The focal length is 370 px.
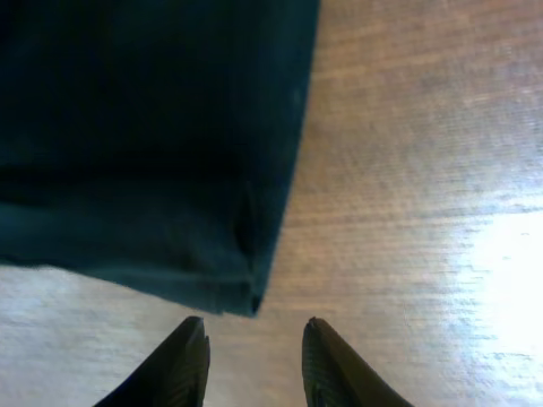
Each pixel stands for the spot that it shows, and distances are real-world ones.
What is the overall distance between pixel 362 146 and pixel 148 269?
88 mm

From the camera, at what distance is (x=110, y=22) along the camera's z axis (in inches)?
4.43

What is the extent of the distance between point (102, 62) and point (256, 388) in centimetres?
13.6

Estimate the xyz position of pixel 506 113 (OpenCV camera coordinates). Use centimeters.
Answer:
(6.4, -2.4, 10.2)

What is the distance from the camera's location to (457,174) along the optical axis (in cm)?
10.9

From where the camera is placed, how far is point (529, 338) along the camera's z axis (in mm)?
122

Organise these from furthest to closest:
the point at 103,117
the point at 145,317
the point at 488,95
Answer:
the point at 145,317, the point at 103,117, the point at 488,95

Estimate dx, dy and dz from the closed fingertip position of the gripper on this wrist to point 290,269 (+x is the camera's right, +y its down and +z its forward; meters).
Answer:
(0.011, -0.011, 0.035)

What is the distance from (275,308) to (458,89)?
9.2cm

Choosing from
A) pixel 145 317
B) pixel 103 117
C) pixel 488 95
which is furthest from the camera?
pixel 145 317

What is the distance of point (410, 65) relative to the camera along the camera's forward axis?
0.102m

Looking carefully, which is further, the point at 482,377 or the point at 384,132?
the point at 482,377

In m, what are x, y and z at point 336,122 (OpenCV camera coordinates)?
(0.019, -0.024, 0.111)

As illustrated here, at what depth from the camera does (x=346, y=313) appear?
0.430 ft

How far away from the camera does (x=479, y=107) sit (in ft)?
0.337

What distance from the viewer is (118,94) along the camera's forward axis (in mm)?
121

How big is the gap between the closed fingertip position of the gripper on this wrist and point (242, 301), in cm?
4.2

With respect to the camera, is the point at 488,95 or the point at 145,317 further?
the point at 145,317

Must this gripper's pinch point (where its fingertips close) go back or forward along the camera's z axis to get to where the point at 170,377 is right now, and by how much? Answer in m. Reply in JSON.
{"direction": "back", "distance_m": 0.031}

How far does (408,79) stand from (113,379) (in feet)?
0.564

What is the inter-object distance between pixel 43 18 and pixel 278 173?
0.303 ft

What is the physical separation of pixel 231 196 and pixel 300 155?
0.090ft

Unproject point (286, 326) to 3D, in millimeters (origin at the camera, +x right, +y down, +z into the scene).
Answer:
(6, 46, 137)

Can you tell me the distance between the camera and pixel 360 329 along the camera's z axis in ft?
0.434

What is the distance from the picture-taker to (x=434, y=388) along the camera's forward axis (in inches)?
5.30

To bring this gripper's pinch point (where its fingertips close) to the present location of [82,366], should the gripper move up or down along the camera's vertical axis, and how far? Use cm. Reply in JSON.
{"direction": "down", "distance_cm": 4.2}

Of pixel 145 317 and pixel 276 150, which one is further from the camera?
pixel 145 317
